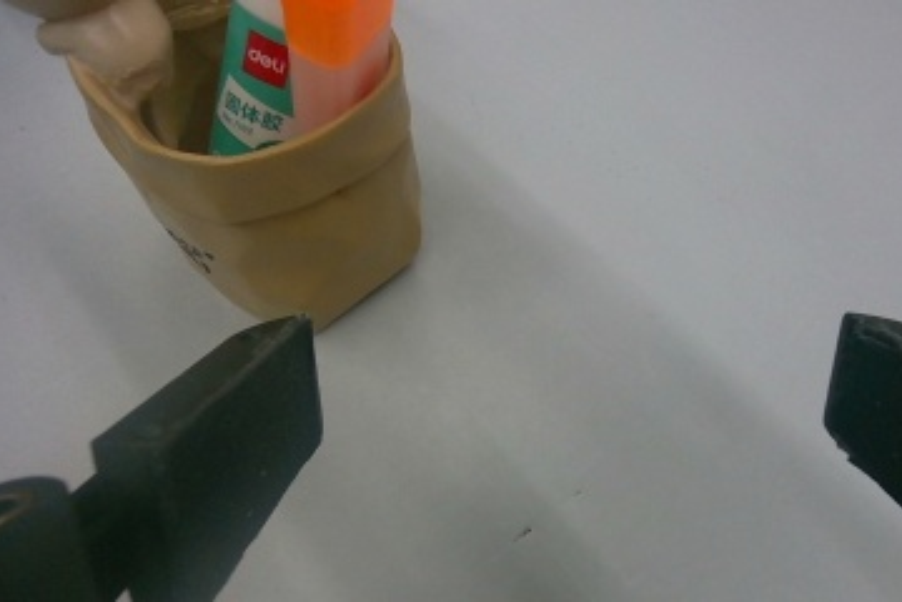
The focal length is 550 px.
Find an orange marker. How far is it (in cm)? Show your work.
Pixel: (339, 36)
Endpoints: (291, 67), (387, 67)
Size in pixels = 387 - 291 = 96 px
Real size ≈ 2.0 cm
Distance = focal length · real size / size in pixels = 550 · 2.0 / 96 = 11.5 cm
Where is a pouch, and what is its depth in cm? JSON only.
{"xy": [289, 219], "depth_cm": 12.5}
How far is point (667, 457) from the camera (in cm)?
16.1
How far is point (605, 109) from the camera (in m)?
0.24
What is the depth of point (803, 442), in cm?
16.7
